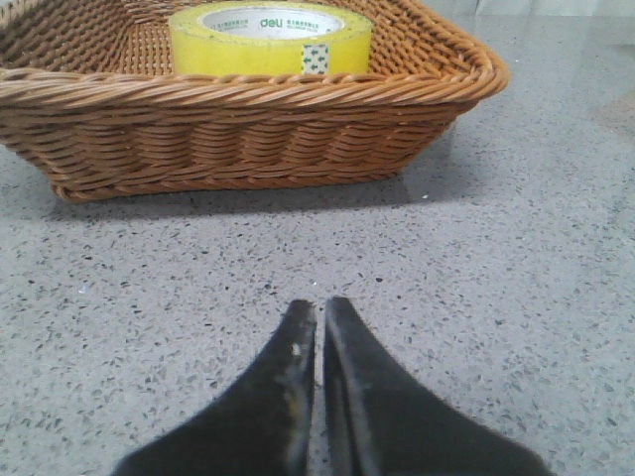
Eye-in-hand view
What's the spatial distance between point (326, 286) and the worktop at (516, 258)? Use centimeters. Roughly is fine.
9
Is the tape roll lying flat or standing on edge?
lying flat
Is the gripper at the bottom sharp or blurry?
Blurry
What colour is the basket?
The basket is brown.
What's the distance to the worktop at (516, 258) from the camera position? Use centimeters. Roughly is fine.
21
Find the depth of the tape at (270, 40). Use centimeters. Roughly is fine.
23
which is nearer, point (490, 418) or point (0, 264)
point (490, 418)
